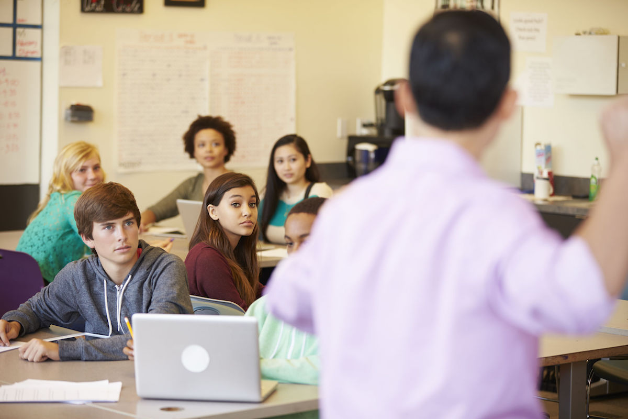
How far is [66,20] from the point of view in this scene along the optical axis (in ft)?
26.3

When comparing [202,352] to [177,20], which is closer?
[202,352]

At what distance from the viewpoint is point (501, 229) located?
1.38 meters

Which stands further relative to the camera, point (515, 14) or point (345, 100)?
point (345, 100)

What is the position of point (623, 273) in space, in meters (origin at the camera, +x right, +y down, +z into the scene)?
(0.30, 0.06, 1.38)

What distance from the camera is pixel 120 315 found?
393cm

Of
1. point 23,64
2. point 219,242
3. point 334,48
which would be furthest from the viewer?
point 334,48

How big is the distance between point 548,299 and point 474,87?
0.25 m

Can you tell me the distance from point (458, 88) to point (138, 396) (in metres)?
1.66

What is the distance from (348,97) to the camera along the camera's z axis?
394 inches

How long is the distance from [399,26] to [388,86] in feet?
2.07

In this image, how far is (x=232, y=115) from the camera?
9.10 meters

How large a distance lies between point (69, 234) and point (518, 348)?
4.80 meters

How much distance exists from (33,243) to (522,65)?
11.4 ft

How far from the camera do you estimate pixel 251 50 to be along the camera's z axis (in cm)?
912

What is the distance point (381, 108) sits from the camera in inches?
382

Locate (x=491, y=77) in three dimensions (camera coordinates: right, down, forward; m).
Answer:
(0.18, -0.14, 1.46)

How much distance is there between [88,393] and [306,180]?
4.42 meters

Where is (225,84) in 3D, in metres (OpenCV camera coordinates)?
(-0.57, -0.80, 9.00)

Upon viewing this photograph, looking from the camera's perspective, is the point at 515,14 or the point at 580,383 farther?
the point at 515,14

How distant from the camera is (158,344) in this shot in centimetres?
279

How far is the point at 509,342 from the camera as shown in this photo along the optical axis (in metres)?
1.46

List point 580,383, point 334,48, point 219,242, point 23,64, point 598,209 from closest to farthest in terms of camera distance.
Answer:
1. point 598,209
2. point 580,383
3. point 219,242
4. point 23,64
5. point 334,48
